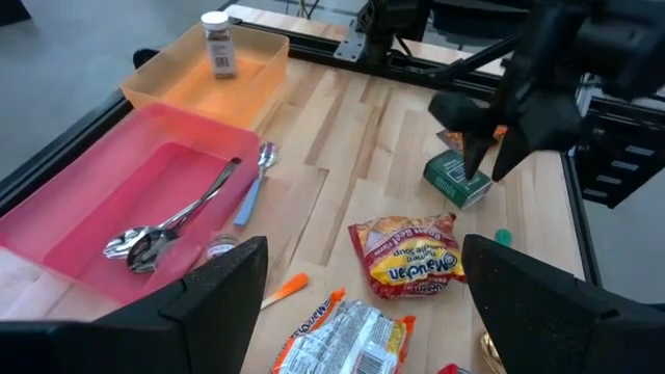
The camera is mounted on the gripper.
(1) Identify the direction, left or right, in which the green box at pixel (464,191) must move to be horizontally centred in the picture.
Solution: left
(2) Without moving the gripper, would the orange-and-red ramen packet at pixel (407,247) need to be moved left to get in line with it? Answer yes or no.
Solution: yes
